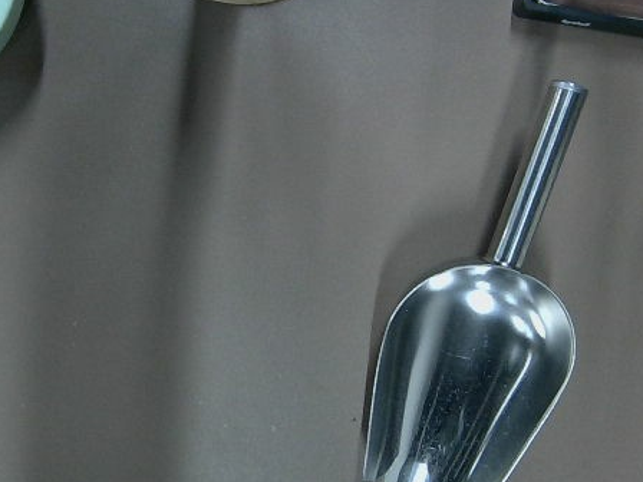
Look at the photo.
Q1. Work out how far the metal scoop at column 472, row 382 is from the camera's viewpoint. Answer in mm.
A1. The metal scoop at column 472, row 382 sits 364 mm from the camera.

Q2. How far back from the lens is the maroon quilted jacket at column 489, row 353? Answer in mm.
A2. The camera can't see the maroon quilted jacket from here.

